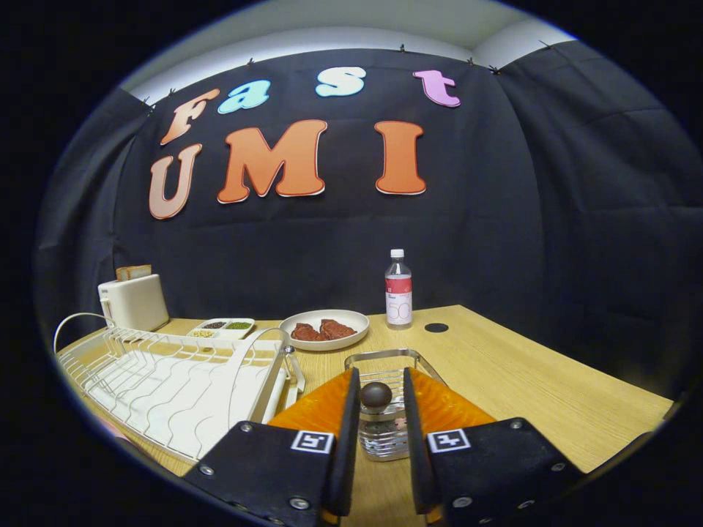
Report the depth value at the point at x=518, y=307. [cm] About 66.3 centimeters.
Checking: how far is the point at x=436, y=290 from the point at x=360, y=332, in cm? About 35.4 centimeters.
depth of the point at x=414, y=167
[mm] About 657 millimeters.
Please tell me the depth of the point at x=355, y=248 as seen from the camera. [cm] About 66.7 centimeters.
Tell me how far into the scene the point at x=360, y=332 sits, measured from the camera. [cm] About 41.9 centimeters.
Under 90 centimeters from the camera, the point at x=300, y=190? Yes.
